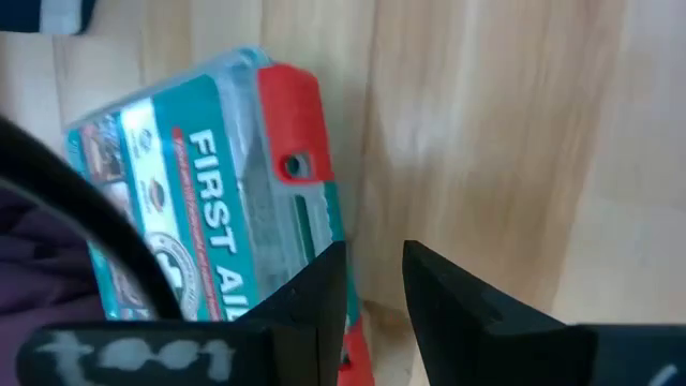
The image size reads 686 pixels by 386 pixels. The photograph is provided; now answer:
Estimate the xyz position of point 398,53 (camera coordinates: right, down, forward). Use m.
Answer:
(0.020, -0.055, 0.134)

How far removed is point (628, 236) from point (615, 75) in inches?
2.01

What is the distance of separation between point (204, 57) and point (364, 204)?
0.113 meters

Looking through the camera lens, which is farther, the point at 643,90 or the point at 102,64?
the point at 102,64

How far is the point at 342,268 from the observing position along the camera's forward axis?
3.66 inches

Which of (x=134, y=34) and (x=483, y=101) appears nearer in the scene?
(x=483, y=101)

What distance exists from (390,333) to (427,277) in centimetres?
8.4

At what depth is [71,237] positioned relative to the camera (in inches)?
7.80

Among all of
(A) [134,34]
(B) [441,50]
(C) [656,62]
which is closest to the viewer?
(C) [656,62]

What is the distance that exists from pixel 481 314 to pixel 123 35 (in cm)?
23.8

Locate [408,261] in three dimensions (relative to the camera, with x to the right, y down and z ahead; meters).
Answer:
(0.017, 0.017, 0.094)

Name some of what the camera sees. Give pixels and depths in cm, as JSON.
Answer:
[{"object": "teal first-aid box", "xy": [204, 214], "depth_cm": 12.6}]

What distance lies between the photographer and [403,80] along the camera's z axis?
13.5 cm

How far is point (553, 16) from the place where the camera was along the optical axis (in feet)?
0.361

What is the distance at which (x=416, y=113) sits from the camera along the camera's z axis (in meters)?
0.135

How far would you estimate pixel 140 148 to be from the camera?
5.38 inches

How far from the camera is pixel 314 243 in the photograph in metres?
0.115

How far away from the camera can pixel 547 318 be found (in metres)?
0.061
